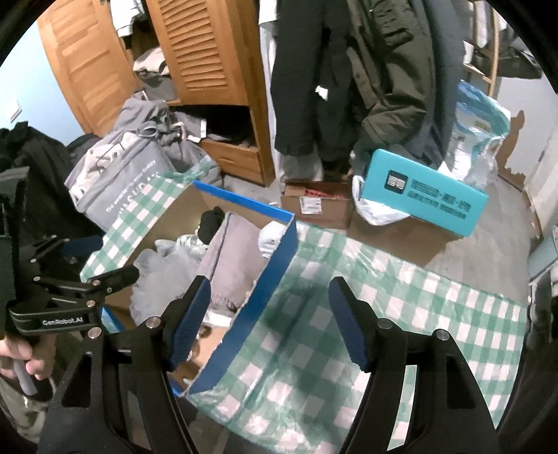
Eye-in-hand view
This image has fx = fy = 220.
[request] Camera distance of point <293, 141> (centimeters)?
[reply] 56.1 centimeters
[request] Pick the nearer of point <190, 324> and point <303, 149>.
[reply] Point <190, 324>
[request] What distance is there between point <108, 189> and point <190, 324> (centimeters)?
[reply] 63.4 centimeters
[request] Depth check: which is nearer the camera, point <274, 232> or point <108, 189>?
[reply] Point <274, 232>
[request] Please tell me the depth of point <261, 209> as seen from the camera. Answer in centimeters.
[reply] 35.1 centimeters
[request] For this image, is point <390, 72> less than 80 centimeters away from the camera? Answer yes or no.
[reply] Yes
